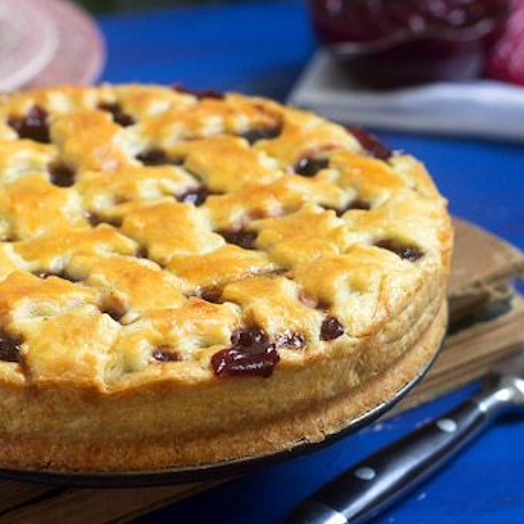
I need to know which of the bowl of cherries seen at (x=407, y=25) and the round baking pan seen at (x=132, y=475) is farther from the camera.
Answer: The bowl of cherries.
